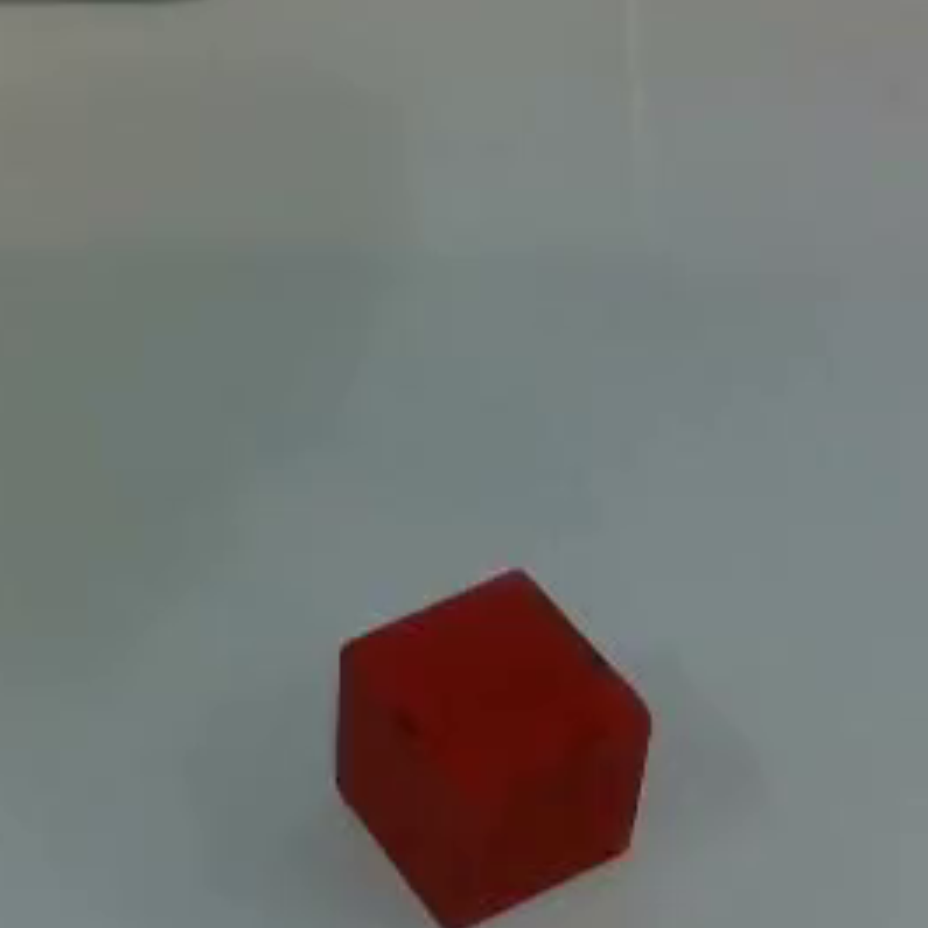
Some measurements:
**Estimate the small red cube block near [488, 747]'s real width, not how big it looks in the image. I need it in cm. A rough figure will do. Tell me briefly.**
I'd say 7 cm.

